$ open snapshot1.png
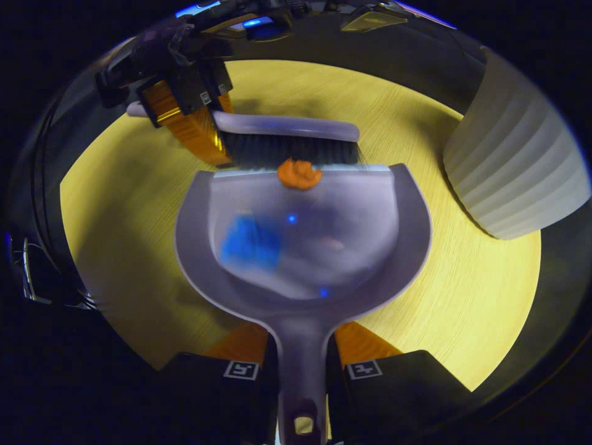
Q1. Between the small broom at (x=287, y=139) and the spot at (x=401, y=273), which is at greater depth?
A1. The small broom at (x=287, y=139)

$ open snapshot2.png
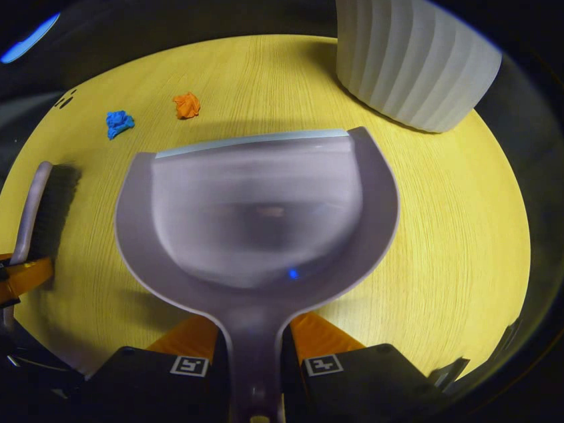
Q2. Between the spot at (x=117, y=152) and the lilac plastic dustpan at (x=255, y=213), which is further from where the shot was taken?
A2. The spot at (x=117, y=152)

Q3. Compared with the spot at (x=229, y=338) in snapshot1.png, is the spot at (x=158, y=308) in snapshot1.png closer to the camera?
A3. Nope

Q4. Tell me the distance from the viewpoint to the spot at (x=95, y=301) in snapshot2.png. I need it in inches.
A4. 5.3 in

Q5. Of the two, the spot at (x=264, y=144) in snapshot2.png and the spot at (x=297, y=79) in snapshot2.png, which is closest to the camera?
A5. The spot at (x=264, y=144) in snapshot2.png

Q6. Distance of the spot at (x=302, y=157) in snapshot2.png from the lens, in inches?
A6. 6.9 in

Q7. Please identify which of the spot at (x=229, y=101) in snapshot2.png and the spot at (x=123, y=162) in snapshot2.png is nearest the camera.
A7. The spot at (x=123, y=162) in snapshot2.png

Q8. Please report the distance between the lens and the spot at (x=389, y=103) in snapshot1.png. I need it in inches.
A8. 10.0 in

